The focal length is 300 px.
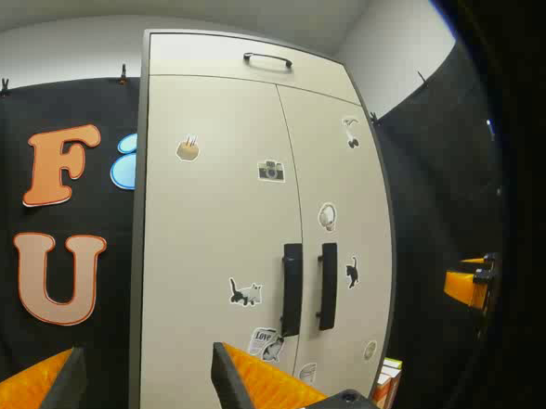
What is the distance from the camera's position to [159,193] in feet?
1.59

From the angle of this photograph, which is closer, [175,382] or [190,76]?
[175,382]

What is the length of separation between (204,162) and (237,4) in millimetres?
2124

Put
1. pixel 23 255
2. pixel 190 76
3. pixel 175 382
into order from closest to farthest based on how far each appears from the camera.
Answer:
pixel 175 382, pixel 190 76, pixel 23 255

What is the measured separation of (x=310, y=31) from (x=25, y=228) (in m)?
2.62

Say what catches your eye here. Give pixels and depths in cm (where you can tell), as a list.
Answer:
- black handle [267,59]
- pale double-door shoe cabinet [219,253]: 50.2 cm

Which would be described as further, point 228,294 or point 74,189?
point 74,189

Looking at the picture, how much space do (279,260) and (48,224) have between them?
95.8cm

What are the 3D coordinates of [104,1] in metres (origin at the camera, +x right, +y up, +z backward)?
(-1.040, 1.891, -1.548)

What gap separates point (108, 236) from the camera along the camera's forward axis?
0.99 m

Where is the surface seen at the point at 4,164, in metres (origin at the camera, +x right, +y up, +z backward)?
(-1.135, 0.232, -0.885)

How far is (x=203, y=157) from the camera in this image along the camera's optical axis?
1.760 ft

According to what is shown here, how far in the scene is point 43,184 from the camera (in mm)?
941

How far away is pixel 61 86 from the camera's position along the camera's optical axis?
1078mm

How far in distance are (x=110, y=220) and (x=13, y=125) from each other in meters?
0.75

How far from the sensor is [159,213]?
47.6 centimetres

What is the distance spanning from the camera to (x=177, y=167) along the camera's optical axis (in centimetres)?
51.1

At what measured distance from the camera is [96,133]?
1.06 meters
